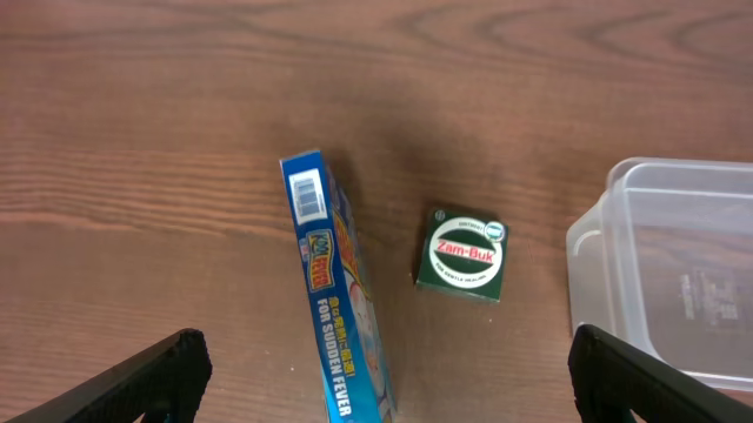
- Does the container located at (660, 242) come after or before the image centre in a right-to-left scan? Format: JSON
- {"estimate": "before"}
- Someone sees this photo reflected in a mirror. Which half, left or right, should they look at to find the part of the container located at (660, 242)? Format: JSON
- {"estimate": "left"}
